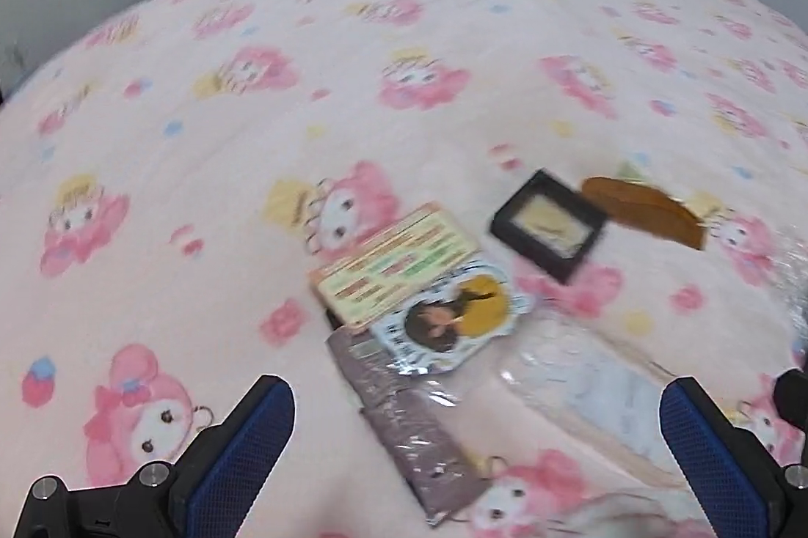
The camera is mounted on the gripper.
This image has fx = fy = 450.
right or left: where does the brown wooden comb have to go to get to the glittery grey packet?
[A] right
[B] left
B

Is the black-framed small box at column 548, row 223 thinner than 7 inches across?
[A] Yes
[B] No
A

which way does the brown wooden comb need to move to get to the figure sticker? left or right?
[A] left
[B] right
A

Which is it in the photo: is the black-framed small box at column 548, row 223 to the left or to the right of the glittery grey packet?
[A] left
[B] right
B

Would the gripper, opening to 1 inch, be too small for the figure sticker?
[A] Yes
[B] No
A

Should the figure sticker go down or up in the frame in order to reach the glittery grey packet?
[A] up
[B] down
B

